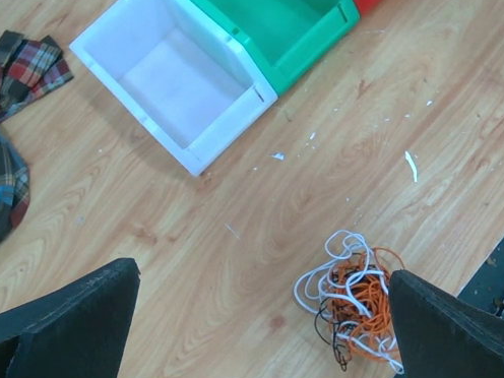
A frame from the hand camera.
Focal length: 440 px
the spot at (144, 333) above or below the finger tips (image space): below
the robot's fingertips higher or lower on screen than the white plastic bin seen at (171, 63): lower
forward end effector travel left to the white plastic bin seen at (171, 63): 38 cm
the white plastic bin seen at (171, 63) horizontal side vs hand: left
